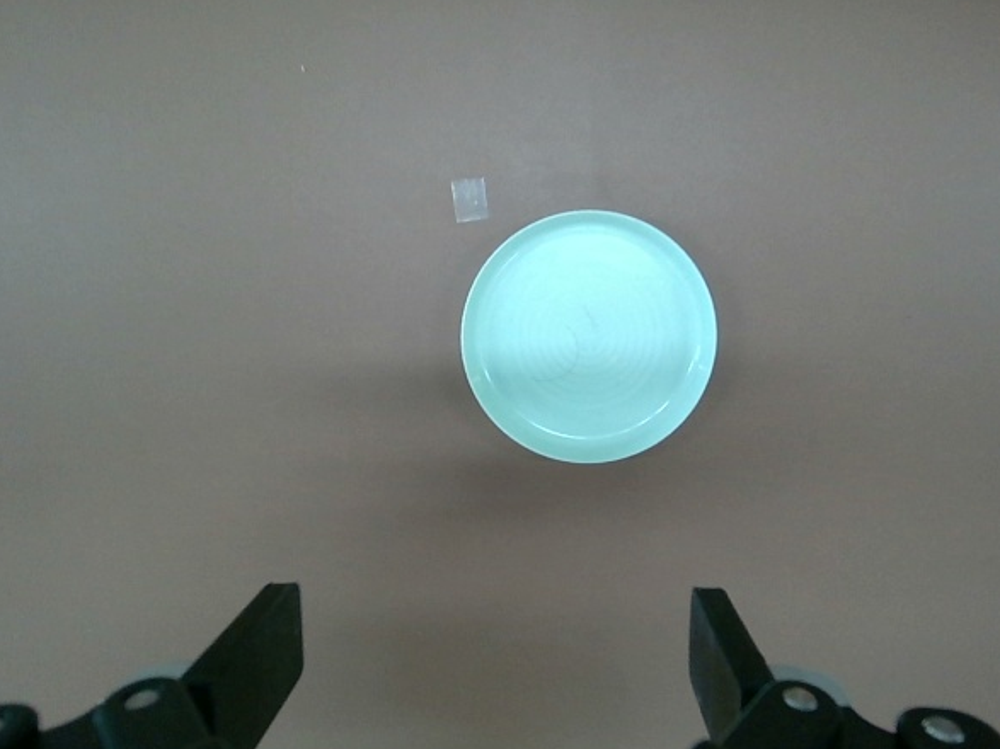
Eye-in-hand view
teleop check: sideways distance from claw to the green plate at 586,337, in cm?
It's 4.4 centimetres right.

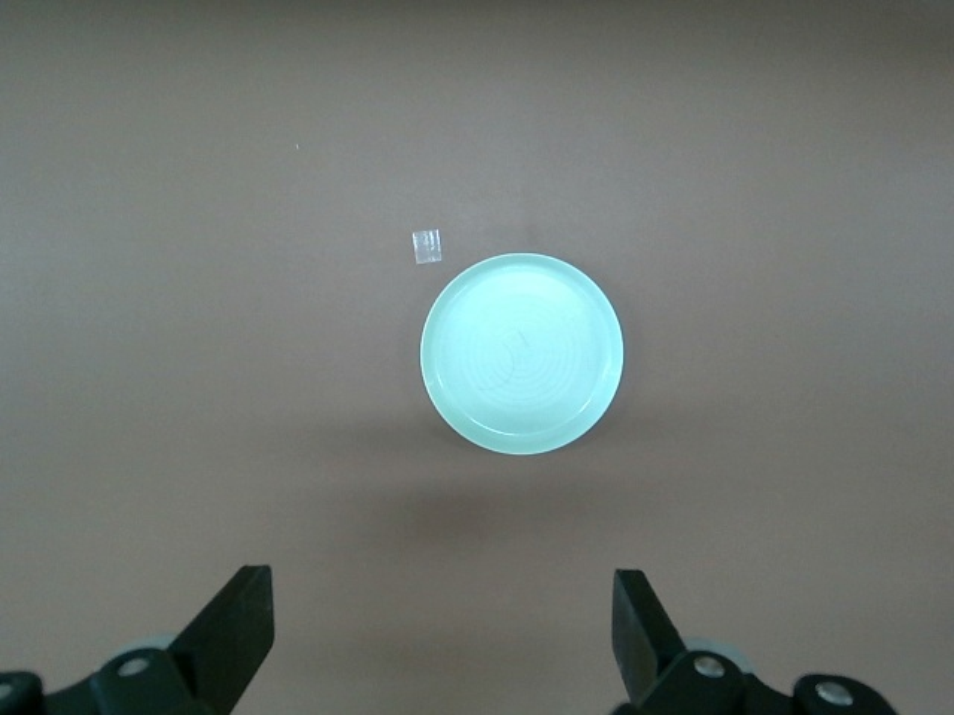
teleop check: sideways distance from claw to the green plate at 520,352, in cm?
It's 4.6 centimetres right.

